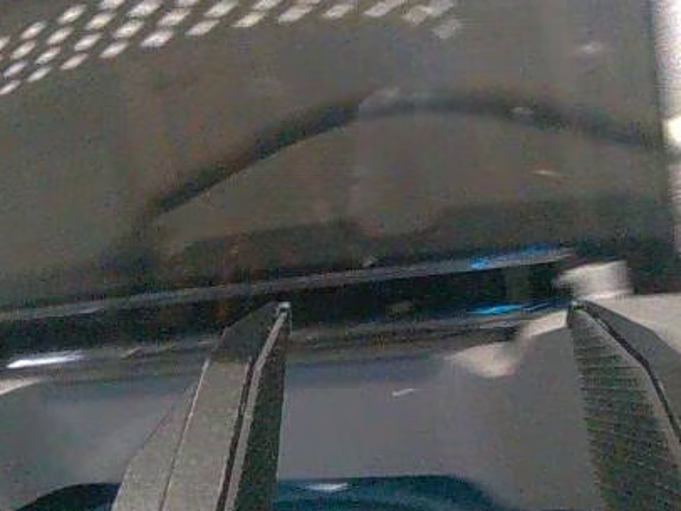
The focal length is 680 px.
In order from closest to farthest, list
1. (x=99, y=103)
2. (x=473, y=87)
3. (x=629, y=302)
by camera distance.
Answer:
(x=629, y=302)
(x=473, y=87)
(x=99, y=103)

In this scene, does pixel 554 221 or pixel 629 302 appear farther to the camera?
pixel 554 221

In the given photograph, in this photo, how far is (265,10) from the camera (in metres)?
0.28

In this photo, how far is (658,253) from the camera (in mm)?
260

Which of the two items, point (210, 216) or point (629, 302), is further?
point (210, 216)

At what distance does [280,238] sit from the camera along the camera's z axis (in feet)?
1.04

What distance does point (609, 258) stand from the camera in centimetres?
25.0

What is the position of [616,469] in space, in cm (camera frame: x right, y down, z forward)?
(3.7, 2.9, 9.1)

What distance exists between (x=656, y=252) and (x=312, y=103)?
0.15 m

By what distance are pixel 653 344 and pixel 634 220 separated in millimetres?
192

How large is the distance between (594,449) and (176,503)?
0.206 ft

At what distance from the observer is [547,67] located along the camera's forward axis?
25.8cm

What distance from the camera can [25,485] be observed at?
0.34 meters

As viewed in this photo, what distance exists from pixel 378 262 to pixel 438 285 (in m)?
0.04

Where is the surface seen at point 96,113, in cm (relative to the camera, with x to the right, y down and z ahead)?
(-11.6, -6.8, 32.3)

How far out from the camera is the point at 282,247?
318 millimetres

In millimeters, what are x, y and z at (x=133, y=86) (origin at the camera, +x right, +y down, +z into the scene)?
(-95, -78, 312)

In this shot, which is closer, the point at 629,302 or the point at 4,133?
the point at 629,302

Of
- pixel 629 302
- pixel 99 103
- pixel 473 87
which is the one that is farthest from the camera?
pixel 99 103

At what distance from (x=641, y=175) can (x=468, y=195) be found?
0.223ft

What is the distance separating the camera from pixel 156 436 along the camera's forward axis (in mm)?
80

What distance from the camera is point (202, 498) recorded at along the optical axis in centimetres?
7.1

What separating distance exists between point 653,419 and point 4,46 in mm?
336
